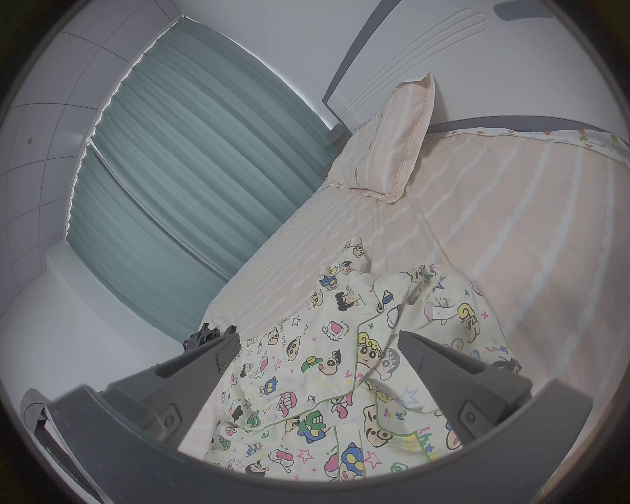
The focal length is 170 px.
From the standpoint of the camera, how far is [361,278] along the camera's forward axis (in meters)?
0.257

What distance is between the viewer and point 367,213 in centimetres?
45.2

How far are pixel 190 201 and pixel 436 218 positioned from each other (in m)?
1.765

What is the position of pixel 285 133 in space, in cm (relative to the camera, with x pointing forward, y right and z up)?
(127.8, -24.8, 102.7)

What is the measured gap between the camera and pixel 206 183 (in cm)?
128.5

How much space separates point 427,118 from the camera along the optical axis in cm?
34.5

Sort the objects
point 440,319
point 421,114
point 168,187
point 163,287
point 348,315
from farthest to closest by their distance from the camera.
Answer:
point 163,287
point 168,187
point 421,114
point 348,315
point 440,319

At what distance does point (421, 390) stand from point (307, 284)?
34.4cm

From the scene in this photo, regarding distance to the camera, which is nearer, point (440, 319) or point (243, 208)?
point (440, 319)

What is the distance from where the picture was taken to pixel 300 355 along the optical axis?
28.8 centimetres

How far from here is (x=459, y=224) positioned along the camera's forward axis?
223mm

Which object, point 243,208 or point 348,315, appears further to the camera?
point 243,208

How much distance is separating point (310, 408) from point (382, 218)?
15.75 inches

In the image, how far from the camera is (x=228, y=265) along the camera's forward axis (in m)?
1.628

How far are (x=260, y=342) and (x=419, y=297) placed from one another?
392 millimetres

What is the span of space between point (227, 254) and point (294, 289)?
1.384m

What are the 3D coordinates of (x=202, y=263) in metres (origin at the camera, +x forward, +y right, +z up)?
(1.574, -1.174, -0.115)

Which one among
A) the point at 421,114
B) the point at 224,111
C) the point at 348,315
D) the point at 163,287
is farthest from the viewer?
the point at 163,287

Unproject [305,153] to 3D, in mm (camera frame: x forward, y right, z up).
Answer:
(1385, -83, 879)

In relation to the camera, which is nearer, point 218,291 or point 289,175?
point 289,175

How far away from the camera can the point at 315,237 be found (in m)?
0.621

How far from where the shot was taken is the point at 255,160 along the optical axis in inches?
51.48

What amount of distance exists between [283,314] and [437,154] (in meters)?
0.619
